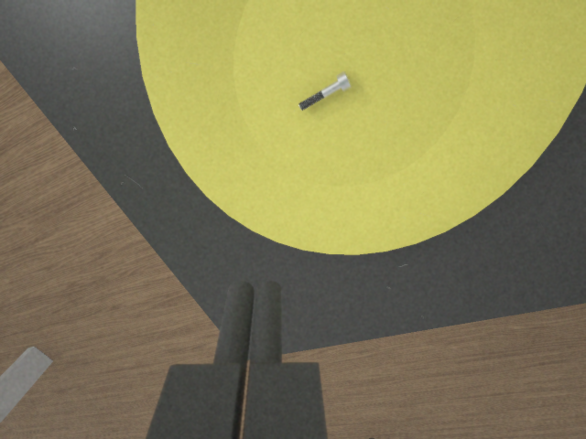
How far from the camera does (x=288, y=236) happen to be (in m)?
0.250

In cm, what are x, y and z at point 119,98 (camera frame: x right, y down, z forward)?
(-13.1, -9.1, 22.4)

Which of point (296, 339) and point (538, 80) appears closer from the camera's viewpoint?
point (538, 80)

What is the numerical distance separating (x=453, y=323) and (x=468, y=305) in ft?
0.090

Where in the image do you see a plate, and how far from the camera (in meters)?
(371, 142), 0.215 meters

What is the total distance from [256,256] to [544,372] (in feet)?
6.087

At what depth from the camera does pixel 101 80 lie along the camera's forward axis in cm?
21.9

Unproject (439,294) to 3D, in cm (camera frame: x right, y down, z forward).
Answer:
(14.2, 7.3, 28.9)

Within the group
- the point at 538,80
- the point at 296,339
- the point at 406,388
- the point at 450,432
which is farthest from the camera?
the point at 450,432

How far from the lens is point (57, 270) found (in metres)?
1.463

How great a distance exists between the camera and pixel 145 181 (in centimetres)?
26.0

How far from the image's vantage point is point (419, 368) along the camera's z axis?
154.1 centimetres

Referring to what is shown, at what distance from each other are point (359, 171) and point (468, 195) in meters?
0.079

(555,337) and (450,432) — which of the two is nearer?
(555,337)

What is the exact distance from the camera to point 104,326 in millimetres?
1669

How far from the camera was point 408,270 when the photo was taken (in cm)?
27.8

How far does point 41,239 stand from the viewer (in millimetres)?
1362

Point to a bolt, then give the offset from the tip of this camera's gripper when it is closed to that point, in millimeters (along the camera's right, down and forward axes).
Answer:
(327, 91), offset (38, -114, 66)

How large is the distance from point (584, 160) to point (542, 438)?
7.904 feet
